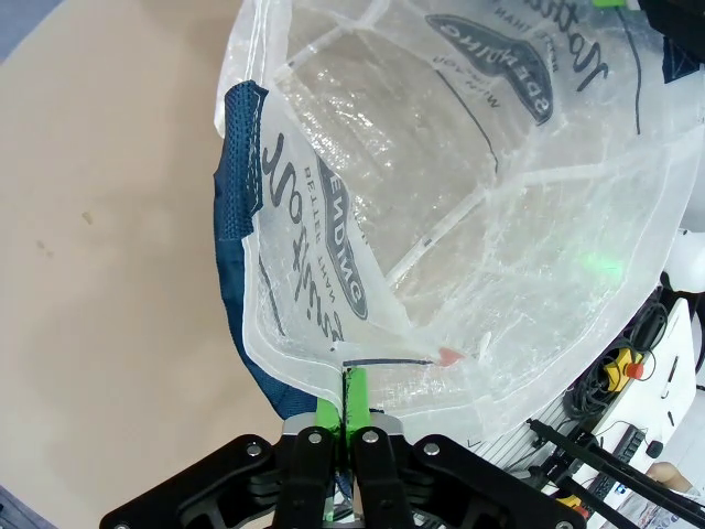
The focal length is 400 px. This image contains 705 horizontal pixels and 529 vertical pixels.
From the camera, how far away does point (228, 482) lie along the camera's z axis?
88 millimetres

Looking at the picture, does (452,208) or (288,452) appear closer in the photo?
(288,452)

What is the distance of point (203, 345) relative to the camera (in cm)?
36.5

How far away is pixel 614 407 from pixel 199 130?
0.94m

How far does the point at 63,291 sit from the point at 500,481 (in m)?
0.39

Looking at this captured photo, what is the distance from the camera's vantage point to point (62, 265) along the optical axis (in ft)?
0.99

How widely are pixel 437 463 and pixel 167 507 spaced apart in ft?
0.22

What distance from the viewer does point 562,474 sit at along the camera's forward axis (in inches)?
31.35

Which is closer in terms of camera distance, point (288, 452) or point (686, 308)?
point (288, 452)

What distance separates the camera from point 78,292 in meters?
0.31

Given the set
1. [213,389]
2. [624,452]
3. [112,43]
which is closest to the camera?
[112,43]

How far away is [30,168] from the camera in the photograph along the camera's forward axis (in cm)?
26.7

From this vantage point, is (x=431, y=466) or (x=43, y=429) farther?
(x=43, y=429)

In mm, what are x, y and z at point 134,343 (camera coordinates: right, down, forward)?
(-219, 56, 341)

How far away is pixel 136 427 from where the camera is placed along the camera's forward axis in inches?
14.02

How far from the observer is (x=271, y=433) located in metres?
0.41

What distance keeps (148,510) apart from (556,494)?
1017 mm

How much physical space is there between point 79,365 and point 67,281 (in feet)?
0.28

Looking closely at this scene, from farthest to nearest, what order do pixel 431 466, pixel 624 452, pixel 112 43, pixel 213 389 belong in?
pixel 624 452 > pixel 213 389 > pixel 112 43 > pixel 431 466

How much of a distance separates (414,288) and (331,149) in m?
0.17

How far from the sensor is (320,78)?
0.34 m

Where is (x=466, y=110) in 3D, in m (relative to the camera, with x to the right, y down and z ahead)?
(0.116, -0.191, 0.395)

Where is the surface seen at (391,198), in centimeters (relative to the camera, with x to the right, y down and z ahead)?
(3.2, -8.8, 39.5)
